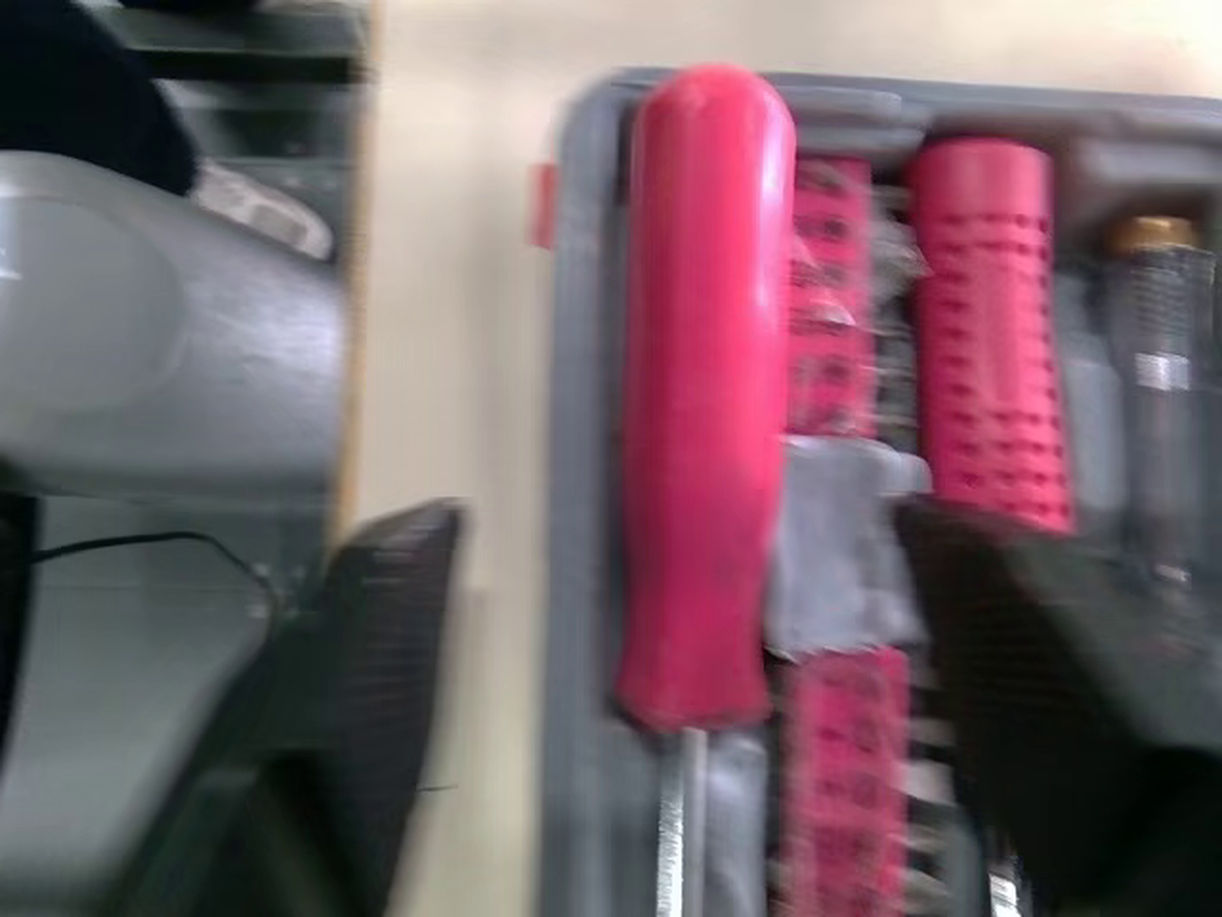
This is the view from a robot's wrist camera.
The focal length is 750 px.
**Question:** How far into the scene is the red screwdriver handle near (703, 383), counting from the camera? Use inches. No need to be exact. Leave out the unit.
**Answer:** 4

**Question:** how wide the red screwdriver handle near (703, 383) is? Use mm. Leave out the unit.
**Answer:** 23

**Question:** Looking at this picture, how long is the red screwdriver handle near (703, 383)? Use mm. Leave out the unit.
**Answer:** 95

